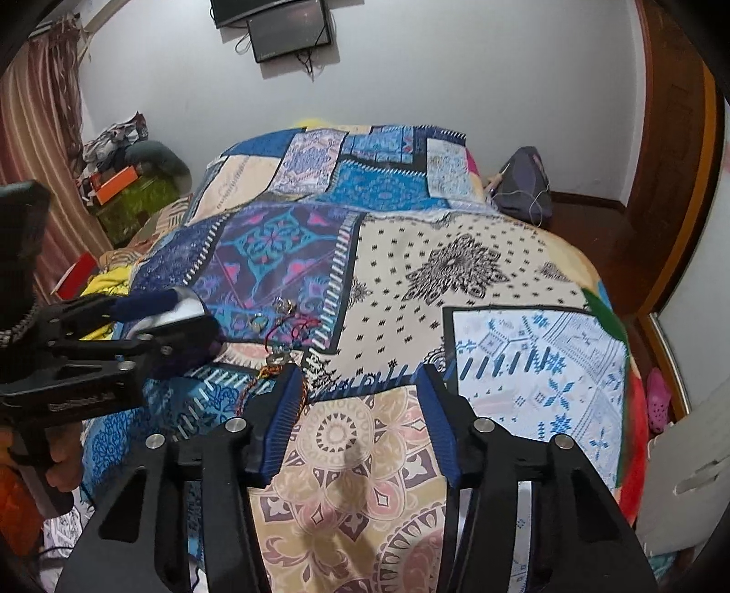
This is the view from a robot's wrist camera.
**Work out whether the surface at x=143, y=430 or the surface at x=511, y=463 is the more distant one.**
The surface at x=143, y=430

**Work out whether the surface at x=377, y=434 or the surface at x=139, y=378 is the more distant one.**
The surface at x=377, y=434

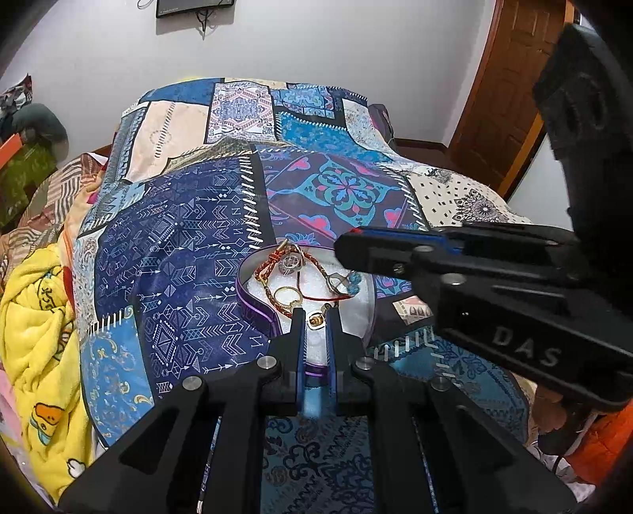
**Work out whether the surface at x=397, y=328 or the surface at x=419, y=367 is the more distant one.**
The surface at x=397, y=328

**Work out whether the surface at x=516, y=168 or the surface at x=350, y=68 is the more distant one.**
The surface at x=350, y=68

